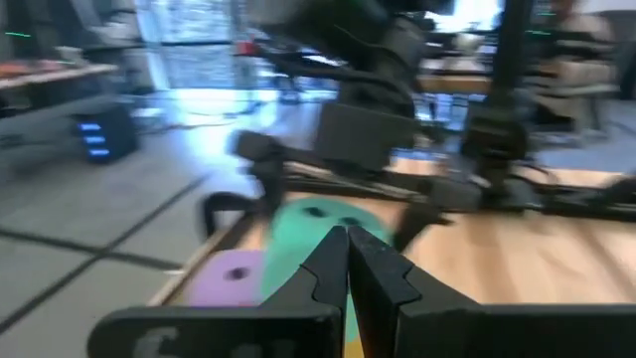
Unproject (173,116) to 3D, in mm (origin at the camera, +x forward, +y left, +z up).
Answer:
(4380, 2001, 890)

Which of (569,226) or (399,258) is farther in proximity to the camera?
(569,226)

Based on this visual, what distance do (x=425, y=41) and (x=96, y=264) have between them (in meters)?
2.11

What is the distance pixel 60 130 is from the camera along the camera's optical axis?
3369 millimetres

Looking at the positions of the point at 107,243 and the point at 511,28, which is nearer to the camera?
the point at 511,28

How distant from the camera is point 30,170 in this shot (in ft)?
10.03

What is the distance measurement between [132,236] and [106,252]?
0.17m

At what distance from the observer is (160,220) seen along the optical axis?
2.17 m

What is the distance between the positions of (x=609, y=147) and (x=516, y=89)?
10.278ft

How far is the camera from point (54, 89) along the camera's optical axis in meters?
2.99

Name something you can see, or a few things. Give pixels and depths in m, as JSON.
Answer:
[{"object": "purple die", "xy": [231, 280], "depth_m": 0.285}]

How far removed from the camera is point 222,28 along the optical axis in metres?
4.63

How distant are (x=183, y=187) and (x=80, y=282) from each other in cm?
108.2

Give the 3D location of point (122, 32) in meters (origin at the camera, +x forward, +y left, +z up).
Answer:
(4.029, 2.493, 1.892)

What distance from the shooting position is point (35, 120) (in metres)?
2.76

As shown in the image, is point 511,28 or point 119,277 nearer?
point 511,28

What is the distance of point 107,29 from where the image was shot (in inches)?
151.41

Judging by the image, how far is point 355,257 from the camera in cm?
8.7
